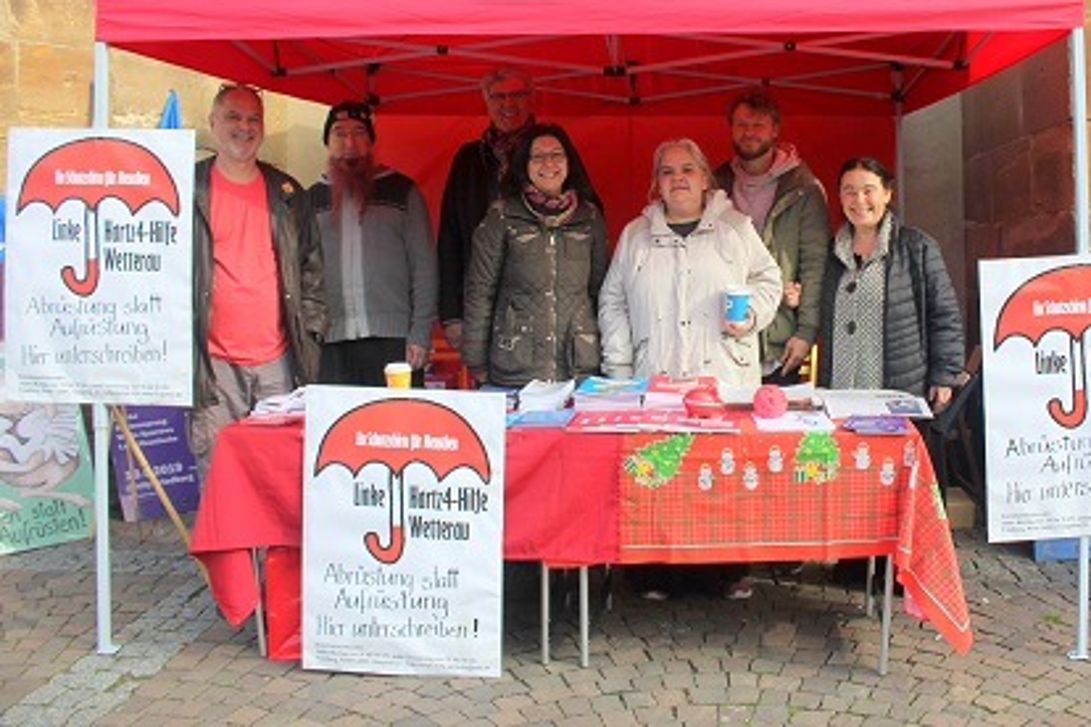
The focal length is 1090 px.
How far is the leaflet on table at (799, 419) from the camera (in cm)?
347.5
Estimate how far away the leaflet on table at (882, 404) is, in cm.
366.8
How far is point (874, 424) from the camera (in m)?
3.420
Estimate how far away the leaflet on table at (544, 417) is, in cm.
356.1
